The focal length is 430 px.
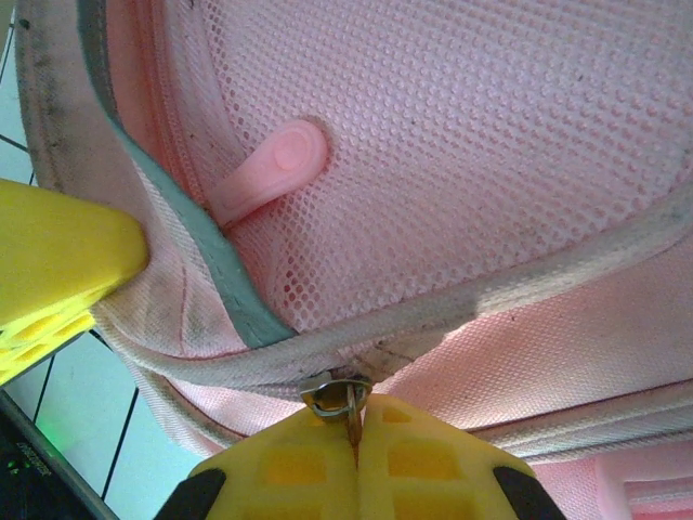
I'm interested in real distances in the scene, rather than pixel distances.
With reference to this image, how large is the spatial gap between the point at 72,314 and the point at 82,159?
4.5 cm

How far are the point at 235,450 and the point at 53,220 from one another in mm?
66

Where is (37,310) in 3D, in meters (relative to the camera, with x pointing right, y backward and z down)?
(-0.062, -0.085, 0.009)

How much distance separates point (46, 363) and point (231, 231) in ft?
1.067

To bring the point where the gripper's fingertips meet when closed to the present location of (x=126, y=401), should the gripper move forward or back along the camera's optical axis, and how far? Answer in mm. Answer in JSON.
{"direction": "forward", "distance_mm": 196}

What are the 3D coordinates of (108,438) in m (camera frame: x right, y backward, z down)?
(-0.165, -0.295, 0.121)

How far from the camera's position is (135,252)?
109 mm

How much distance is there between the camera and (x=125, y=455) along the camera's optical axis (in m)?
0.286

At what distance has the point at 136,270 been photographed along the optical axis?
0.361ft

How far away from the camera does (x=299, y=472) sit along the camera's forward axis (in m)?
0.070

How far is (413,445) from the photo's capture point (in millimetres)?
71

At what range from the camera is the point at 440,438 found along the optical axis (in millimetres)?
71

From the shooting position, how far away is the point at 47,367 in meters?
0.336

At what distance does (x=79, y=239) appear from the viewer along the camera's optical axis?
0.319 ft

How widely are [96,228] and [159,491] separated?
0.233 m

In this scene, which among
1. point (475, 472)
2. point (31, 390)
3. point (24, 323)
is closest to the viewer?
point (475, 472)

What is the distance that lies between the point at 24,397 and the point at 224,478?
38.8 cm

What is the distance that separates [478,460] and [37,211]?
0.099 m

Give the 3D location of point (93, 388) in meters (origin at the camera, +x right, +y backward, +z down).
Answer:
(-0.183, -0.306, 0.089)

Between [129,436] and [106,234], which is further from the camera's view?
[129,436]

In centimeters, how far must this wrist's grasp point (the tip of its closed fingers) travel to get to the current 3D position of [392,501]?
3.7

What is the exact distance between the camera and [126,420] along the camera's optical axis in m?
0.288

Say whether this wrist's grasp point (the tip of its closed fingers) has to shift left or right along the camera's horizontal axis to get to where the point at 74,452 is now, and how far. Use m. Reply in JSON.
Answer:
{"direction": "left", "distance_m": 0.203}

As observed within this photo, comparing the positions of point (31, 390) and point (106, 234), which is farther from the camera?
point (31, 390)

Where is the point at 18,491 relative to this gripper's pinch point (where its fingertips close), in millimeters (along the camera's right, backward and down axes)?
(-241, -217, 131)

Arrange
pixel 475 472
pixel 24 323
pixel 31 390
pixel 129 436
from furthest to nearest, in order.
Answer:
1. pixel 31 390
2. pixel 129 436
3. pixel 24 323
4. pixel 475 472

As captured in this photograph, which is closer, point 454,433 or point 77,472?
point 454,433
